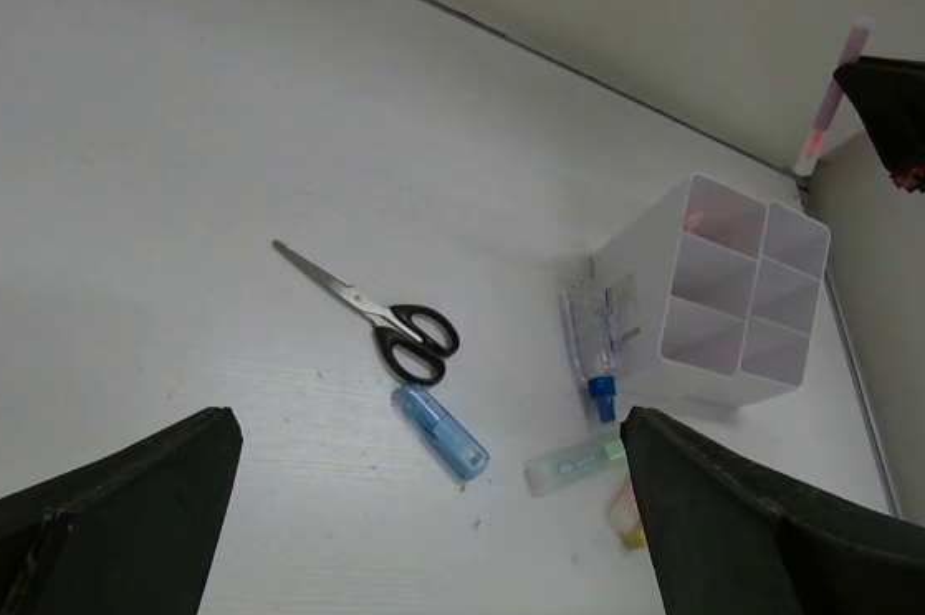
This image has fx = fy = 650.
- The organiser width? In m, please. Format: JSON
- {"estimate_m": 0.218}
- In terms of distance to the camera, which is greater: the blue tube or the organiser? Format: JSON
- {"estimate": "organiser"}
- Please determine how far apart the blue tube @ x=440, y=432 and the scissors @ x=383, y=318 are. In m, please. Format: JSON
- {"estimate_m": 0.095}
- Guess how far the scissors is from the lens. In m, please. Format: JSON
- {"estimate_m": 0.481}
